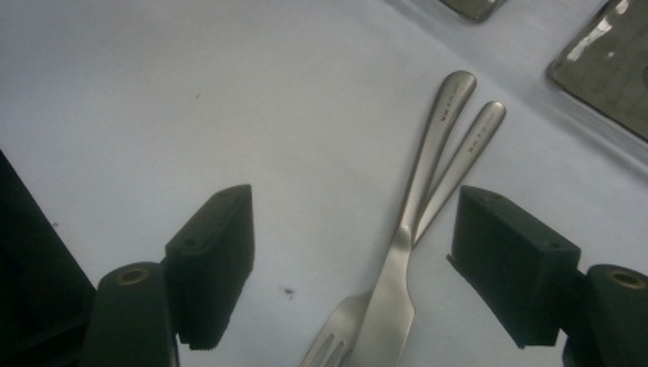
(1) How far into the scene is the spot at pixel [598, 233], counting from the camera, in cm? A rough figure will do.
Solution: 17cm
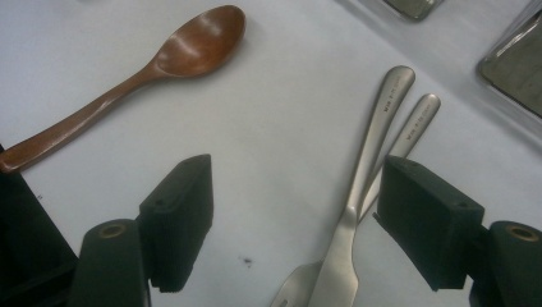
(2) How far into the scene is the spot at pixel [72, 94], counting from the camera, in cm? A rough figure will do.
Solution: 19cm
